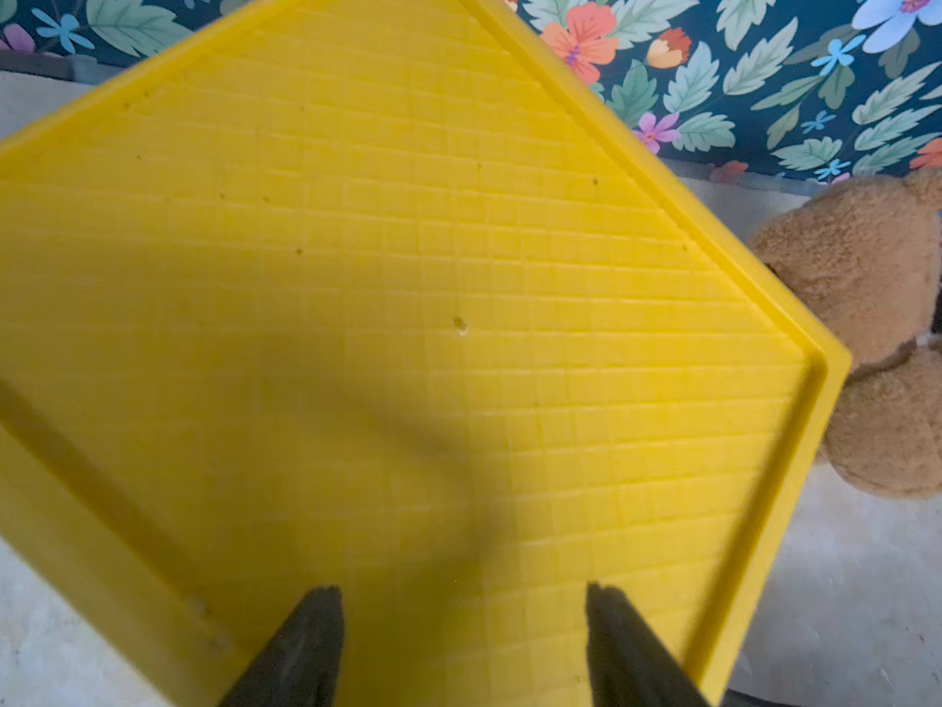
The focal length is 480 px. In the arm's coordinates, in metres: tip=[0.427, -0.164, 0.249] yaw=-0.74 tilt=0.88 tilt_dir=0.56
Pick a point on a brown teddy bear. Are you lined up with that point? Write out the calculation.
Brown teddy bear: pixel (854, 252)
Going straight down, the gripper lands at: (454, 604)
Offset right in the image ≈ 0.324 m
Offset up in the image ≈ 0.191 m
Image right, in the arm's axes = (cos(yaw), sin(yaw)) = (cos(-0.74), sin(-0.74)) = (0.738, -0.674)
Image up, in the arm's axes = (-sin(yaw), cos(yaw)) = (0.674, 0.738)
Move = offset right · image right + offset up · image up = 0.324 · (0.738, -0.674) + 0.191 · (0.674, 0.738) = (0.368, -0.077) m
Goal = tip + move = (0.427, -0.164) + (0.368, -0.077) = (0.795, -0.241) m
Length of the move = √(0.368² + (-0.077)²) = 0.376 m
Lined up (within 0.02 m)? 0.376 ≥ 0.02, so no
